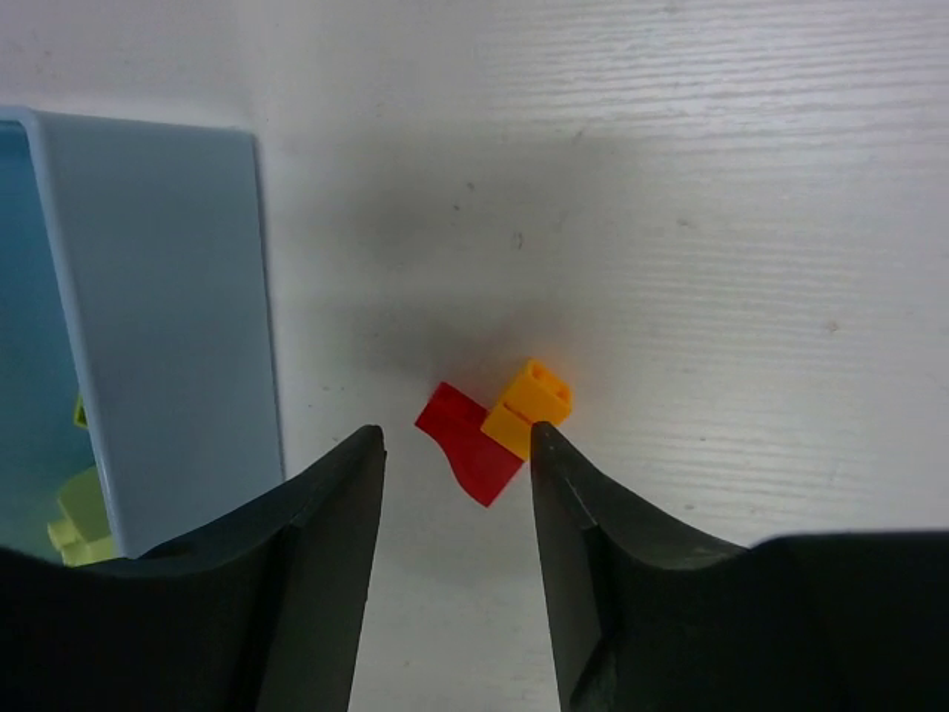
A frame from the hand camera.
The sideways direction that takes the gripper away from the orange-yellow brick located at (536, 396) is left.
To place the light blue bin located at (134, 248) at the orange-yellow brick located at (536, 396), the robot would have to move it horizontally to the right in the image.
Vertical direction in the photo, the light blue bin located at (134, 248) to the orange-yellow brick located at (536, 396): down.
